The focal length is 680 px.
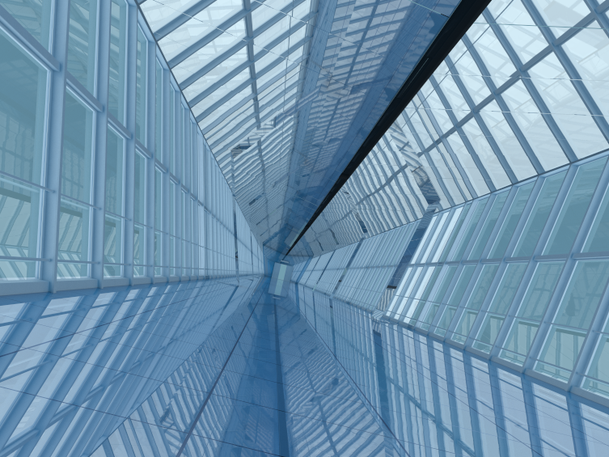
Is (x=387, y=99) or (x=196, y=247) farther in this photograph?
(x=196, y=247)

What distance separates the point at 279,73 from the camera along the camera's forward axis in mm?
11809

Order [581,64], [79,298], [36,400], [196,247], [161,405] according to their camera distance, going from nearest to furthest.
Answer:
[36,400] < [161,405] < [79,298] < [581,64] < [196,247]

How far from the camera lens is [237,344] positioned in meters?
6.61

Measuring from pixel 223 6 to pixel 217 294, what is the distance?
22.9 feet

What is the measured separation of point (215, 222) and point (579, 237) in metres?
13.1

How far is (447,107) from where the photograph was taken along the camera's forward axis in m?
10.7

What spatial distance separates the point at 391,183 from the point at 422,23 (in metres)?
13.0

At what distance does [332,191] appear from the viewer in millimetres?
23837

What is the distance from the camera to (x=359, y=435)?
12.7ft

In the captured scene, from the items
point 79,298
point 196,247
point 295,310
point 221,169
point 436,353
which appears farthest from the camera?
point 221,169

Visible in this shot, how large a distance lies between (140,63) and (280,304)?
15.0 metres

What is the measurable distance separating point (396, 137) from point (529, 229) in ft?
74.0

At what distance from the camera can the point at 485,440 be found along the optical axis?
4726 millimetres

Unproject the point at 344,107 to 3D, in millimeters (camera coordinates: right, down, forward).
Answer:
(728, -2125, 12201)

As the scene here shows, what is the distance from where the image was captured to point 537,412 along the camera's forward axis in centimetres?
713

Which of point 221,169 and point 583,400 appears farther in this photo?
point 221,169

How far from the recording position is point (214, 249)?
23713 mm

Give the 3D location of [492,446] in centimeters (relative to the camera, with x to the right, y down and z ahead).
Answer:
(112, 124, 457)

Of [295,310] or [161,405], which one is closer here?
[161,405]

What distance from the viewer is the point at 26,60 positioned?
3037 cm

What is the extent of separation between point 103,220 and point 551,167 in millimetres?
11138

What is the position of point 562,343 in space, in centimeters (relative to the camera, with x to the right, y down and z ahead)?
(1069, 452, 3059)
